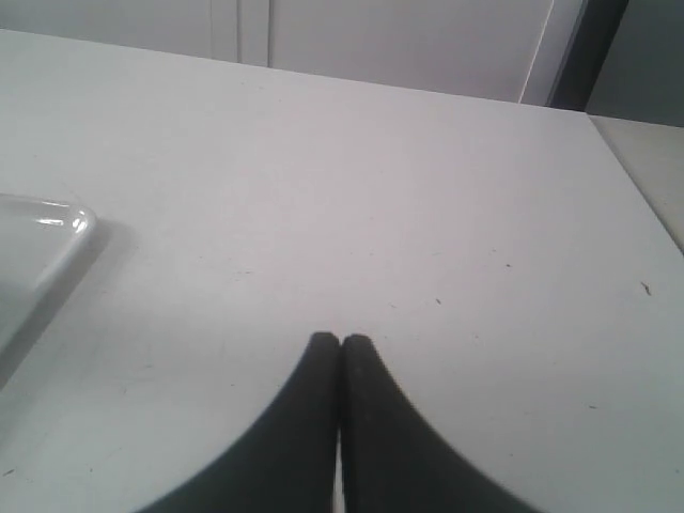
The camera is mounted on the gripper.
| distance from camera to the point at x=75, y=379 | 0.291 meters |
| the point at x=322, y=390 distance to camera | 0.089 meters |
| camera-to-point at x=198, y=413 distance | 0.283 meters |
| further back: the point at x=381, y=399 or the point at x=455, y=71 | the point at x=455, y=71 |
| direct distance the point at x=651, y=67–the point at x=112, y=60 | 0.882 meters |
| farthest of the point at x=112, y=60 and the point at x=651, y=67 | the point at x=651, y=67 |
| the point at x=455, y=71 → the point at x=322, y=390 length | 1.092 meters |
| the point at x=381, y=399 ↔ the point at x=75, y=379 distance | 0.260 meters |
